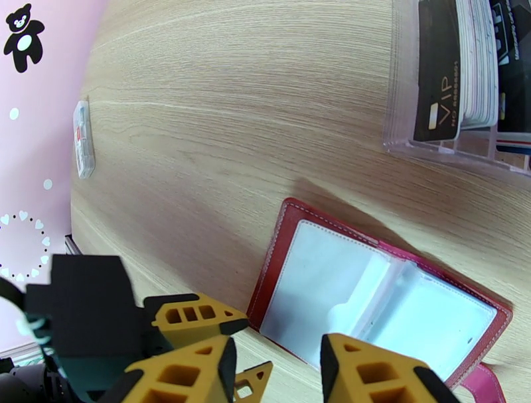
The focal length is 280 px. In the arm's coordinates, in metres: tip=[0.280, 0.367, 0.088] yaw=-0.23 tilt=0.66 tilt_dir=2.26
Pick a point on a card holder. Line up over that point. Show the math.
Card holder: pixel (372, 305)
Spot straight below the gripper: (343, 285)
Offset right in the image ~ 0.017 m
Offset up in the image ~ -0.011 m
Image right, in the arm's axes = (cos(yaw), sin(yaw)) = (cos(-0.23), sin(-0.23)) = (0.974, -0.228)
Image up, in the arm's axes = (-sin(yaw), cos(yaw)) = (0.228, 0.974)
Move = offset right * image right + offset up * image up = 0.017 * (0.974, -0.228) + (-0.011) * (0.228, 0.974) = (0.014, -0.015) m
Goal = tip + move = (0.280, 0.367) + (0.014, -0.015) = (0.294, 0.352) m
Length of the move = sqrt(0.014**2 + (-0.015)**2) = 0.021 m
Lined up before the move (within 0.02 m)? 0.021 >= 0.02, so no
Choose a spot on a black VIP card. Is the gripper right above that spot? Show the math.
Black VIP card: pixel (435, 73)
Spot straight below the gripper: (343, 285)
Offset right in the image ~ 0.050 m
Offset up in the image ~ 0.100 m
Image right, in the arm's axes = (cos(yaw), sin(yaw)) = (cos(-0.23), sin(-0.23)) = (0.974, -0.228)
Image up, in the arm's axes = (-sin(yaw), cos(yaw)) = (0.228, 0.974)
Move = offset right * image right + offset up * image up = 0.050 * (0.974, -0.228) + 0.100 * (0.228, 0.974) = (0.072, 0.086) m
Goal = tip + move = (0.280, 0.367) + (0.072, 0.086) = (0.352, 0.453) m
Length of the move = sqrt(0.072**2 + 0.086**2) = 0.112 m
Lined up (within 0.02 m)? 0.112 >= 0.02, so no
